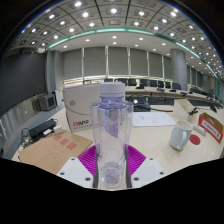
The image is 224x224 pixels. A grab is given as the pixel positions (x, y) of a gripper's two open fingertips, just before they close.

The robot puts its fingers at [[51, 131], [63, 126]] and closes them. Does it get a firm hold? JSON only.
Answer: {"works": false, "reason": "misses"}

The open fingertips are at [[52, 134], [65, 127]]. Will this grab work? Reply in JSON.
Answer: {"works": true}

